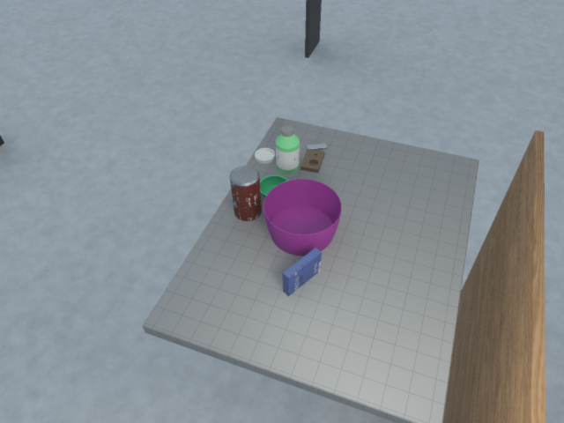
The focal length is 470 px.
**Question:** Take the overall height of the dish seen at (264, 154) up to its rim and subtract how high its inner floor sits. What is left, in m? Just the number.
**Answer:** 0.01

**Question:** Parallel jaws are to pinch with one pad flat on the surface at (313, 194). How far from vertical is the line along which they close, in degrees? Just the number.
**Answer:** 82

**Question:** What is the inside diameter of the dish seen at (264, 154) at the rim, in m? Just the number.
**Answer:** 0.05

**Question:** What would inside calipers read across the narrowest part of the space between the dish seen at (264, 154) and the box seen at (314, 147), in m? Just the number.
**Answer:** 0.09

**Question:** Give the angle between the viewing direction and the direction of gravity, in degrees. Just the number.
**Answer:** 43

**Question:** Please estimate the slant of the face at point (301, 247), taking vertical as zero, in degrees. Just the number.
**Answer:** 9

